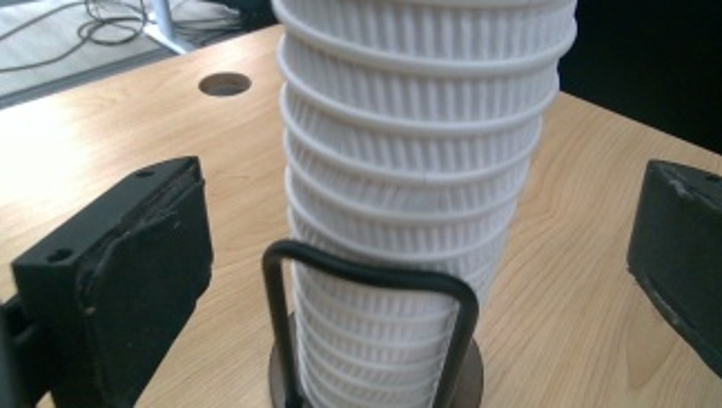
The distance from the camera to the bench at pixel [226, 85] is 473 millimeters.
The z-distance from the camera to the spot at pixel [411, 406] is 199 millimeters.
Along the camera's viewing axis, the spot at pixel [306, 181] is 136 millimeters out.
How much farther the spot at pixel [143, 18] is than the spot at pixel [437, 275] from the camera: 1863 millimeters.
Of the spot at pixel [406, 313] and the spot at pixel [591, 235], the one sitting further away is the spot at pixel [591, 235].
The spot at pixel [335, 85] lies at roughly 109 millimeters from the camera.
